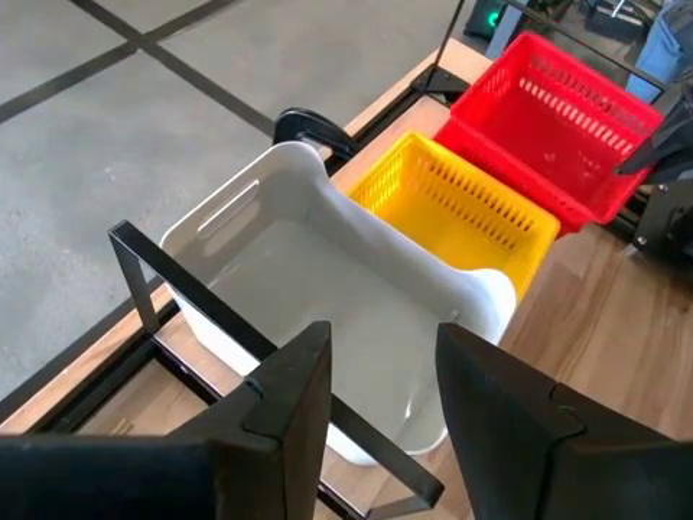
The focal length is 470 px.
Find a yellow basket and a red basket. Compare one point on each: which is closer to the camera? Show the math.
Yellow basket: at (441, 201), depth ≈ 46.4 cm
Red basket: at (546, 124), depth ≈ 55.3 cm
Depths: 46.4 < 55.3
Answer: yellow basket
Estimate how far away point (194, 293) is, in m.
0.225
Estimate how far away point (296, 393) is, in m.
0.070
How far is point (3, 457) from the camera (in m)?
0.034
